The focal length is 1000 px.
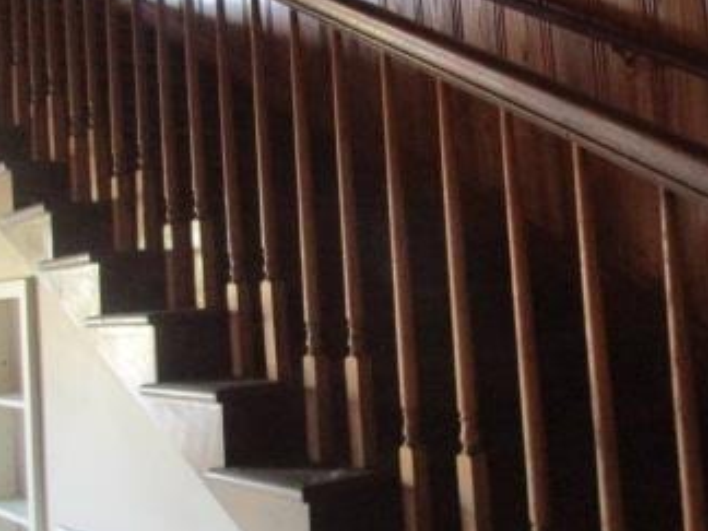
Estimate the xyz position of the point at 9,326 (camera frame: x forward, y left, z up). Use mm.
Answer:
(3326, 1113, -193)

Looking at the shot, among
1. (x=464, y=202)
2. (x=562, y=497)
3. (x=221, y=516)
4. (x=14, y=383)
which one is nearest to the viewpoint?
(x=562, y=497)

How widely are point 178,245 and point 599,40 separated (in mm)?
967

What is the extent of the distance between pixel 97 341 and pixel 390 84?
39.6 inches

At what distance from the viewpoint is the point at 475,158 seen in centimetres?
260

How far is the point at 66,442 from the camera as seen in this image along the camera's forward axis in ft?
8.79

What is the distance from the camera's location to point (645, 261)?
222 centimetres

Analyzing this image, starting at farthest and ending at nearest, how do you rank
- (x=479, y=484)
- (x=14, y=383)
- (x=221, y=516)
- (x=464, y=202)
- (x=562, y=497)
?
(x=14, y=383) > (x=464, y=202) > (x=221, y=516) > (x=562, y=497) > (x=479, y=484)

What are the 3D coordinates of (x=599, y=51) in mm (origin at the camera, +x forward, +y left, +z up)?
(2201, -557, 485)

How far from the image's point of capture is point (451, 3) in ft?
8.33

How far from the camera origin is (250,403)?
1.84 m

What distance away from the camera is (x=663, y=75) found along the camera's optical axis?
2.08 meters

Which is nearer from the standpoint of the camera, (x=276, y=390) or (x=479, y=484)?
(x=479, y=484)

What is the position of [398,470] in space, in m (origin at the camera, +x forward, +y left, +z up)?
(1.67, -0.08, -0.34)

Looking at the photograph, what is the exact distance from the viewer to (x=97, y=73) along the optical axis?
2423 millimetres

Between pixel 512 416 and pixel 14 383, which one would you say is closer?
pixel 512 416

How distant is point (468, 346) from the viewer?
1.43m

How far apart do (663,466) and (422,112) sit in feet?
3.92

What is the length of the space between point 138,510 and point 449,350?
85 centimetres

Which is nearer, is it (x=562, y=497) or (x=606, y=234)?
(x=562, y=497)

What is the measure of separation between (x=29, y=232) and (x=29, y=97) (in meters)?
0.41

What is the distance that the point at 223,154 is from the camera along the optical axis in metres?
1.91

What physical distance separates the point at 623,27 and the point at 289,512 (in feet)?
3.99
